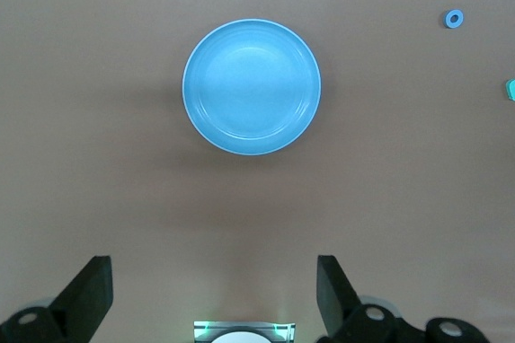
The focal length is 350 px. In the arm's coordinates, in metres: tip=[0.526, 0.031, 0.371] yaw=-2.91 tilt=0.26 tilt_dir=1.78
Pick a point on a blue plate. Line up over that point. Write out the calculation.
Blue plate: pixel (251, 78)
Going straight down, the gripper lands at: (230, 87)
Error right in the picture ≈ 0.031 m
Error up in the picture ≈ 0.013 m
Picture right, in the arm's axes = (cos(yaw), sin(yaw)) = (cos(-2.91), sin(-2.91)) = (-0.973, -0.230)
Picture up, in the arm's axes = (-sin(yaw), cos(yaw)) = (0.230, -0.973)
Move = error right × picture right + error up × picture up = 0.031 × (-0.973, -0.230) + 0.013 × (0.230, -0.973) = (-0.027, -0.020) m
Target = tip + move = (0.526, 0.031) + (-0.027, -0.020) = (0.499, 0.011) m
Distance to move = √((-0.027)² + (-0.020)²) = 0.034 m
Already lined up (within 0.02 m)? 0.034 ≥ 0.02, so no
